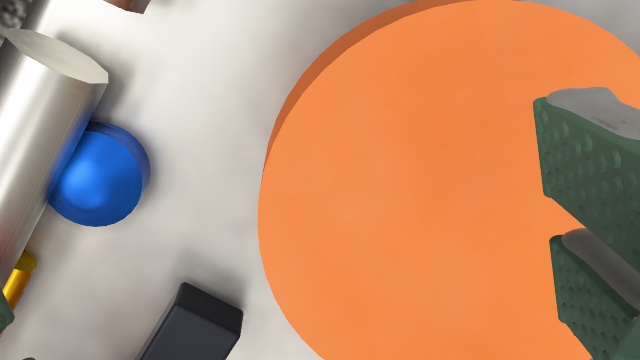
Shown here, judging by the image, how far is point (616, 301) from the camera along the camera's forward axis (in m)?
0.10

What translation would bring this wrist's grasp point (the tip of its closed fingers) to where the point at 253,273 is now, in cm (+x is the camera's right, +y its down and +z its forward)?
(-4.4, 5.3, 34.8)

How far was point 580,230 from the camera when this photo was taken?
12.4 centimetres

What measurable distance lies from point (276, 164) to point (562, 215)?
0.520ft

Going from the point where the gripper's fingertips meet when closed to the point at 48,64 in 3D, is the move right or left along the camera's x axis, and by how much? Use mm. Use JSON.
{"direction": "left", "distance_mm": 152}

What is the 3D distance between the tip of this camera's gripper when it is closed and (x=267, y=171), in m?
0.19

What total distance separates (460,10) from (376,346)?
193 mm

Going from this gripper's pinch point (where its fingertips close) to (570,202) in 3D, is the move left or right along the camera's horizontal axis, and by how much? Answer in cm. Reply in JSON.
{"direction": "right", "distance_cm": 5.4}

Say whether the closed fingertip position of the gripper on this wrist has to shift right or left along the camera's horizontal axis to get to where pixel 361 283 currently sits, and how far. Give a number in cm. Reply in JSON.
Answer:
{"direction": "right", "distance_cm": 3.1}

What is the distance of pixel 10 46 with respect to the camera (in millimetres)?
355

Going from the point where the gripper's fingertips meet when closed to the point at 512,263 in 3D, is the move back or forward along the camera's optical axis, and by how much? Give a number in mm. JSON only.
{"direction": "forward", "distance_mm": 213}

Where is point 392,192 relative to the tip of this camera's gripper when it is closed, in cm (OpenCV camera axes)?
(4.7, -1.4, 19.6)

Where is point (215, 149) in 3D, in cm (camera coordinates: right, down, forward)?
(-7.6, -2.2, 44.1)

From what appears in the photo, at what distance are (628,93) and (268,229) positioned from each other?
7.86 inches

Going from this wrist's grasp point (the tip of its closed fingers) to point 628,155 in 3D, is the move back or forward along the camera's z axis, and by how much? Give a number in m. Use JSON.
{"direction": "back", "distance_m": 0.042}

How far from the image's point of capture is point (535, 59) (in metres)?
0.30

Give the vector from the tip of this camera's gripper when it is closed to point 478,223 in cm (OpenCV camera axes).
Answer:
(9.5, 0.3, 20.4)

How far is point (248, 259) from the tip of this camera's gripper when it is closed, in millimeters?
350

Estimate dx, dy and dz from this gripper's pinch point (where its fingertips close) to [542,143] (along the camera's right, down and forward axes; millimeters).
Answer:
(51, -27, -11)

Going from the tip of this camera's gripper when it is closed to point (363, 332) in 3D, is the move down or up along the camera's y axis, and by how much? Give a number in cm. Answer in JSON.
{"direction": "down", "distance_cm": 6.8}
